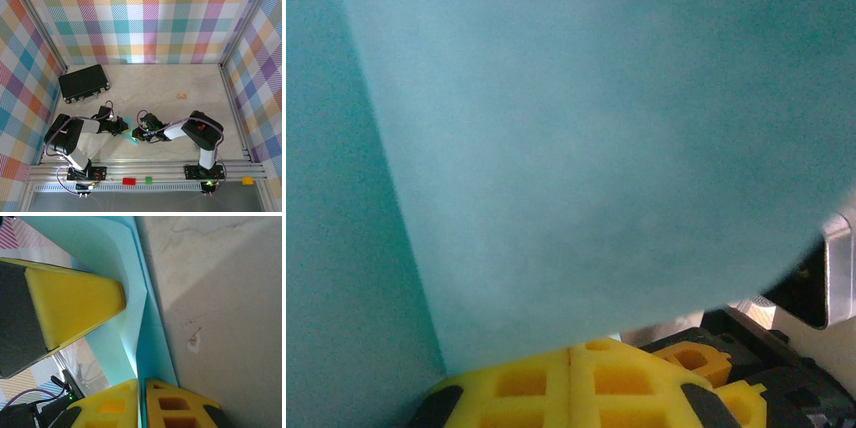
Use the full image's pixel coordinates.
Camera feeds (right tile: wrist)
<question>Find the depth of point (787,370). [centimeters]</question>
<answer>I'd estimate 13 cm.</answer>
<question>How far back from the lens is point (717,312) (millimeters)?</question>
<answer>Roughly 169 mm.</answer>
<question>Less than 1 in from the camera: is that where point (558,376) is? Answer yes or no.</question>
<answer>No.</answer>
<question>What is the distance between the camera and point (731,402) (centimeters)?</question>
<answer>Estimated at 12 cm.</answer>
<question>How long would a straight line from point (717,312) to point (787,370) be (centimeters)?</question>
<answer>Around 4 cm.</answer>
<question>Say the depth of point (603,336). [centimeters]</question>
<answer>Approximately 8 cm.</answer>
